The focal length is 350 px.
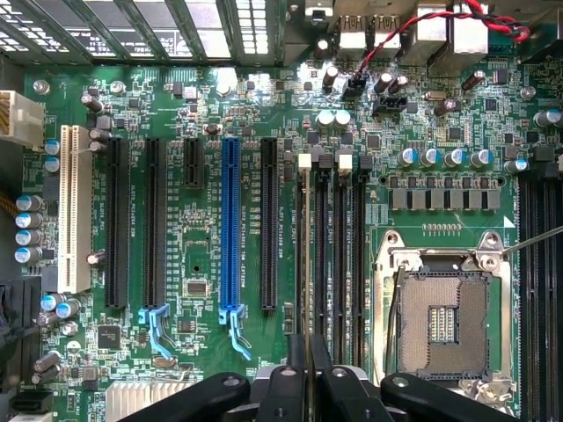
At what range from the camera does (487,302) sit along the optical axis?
0.190 metres

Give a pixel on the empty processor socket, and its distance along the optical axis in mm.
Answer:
(439, 316), 190 mm

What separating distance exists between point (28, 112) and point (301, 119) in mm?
143

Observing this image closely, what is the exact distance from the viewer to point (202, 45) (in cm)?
17.5

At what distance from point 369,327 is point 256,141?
120 millimetres

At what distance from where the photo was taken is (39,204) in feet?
0.613

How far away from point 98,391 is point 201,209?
115mm

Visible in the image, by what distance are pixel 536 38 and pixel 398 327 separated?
0.564ft

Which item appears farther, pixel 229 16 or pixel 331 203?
pixel 331 203

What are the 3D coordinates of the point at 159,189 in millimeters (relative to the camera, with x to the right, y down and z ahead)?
(-66, -14, 189)

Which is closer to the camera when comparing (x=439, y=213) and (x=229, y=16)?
(x=229, y=16)

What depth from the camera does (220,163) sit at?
0.192m

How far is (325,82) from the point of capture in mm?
190

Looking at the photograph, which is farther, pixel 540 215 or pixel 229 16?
pixel 540 215

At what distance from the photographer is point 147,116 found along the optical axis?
0.629 feet

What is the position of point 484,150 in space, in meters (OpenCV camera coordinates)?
(0.111, -0.035, 0.187)

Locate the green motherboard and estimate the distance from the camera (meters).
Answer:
(203, 238), 0.191 meters

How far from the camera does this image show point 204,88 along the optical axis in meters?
0.193

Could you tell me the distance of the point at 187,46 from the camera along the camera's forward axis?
173mm

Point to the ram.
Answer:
[306,256]
